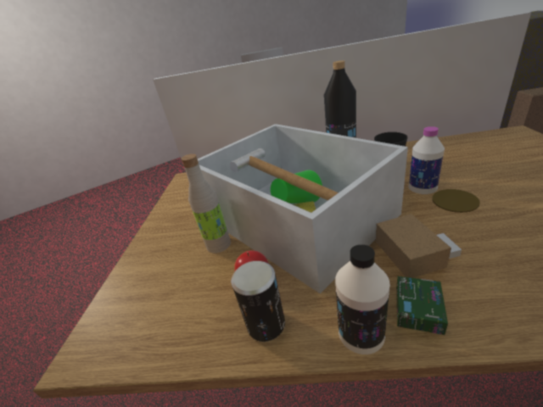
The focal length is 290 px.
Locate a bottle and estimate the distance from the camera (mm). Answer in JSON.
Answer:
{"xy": [426, 163], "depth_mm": 685}

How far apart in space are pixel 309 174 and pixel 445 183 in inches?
14.33

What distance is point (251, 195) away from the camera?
540mm

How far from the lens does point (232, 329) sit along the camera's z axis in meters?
0.492

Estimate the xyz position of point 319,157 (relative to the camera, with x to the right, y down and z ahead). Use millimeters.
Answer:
(129, -124, 770)

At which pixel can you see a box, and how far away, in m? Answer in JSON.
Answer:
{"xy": [412, 246], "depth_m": 0.517}

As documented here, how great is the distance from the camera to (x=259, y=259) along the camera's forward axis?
54.2cm

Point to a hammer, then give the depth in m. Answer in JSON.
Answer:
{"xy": [280, 174], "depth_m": 0.675}

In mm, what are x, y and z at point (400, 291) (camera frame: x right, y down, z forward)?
(210, 143, 467)

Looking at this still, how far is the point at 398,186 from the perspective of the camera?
61.5 centimetres

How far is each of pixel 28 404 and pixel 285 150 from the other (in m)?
1.644

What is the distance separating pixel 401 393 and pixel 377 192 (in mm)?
984

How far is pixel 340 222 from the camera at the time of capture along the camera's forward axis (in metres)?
0.495

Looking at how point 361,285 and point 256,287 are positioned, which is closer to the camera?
point 361,285

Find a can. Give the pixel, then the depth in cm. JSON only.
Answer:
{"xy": [259, 300], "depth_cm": 40.6}

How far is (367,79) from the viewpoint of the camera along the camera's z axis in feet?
3.308

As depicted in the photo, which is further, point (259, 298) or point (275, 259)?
point (275, 259)

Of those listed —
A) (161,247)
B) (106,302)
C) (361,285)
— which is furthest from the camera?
(161,247)

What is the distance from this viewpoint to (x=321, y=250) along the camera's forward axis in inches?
18.90

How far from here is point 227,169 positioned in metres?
0.776

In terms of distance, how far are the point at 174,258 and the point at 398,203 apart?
1.744ft
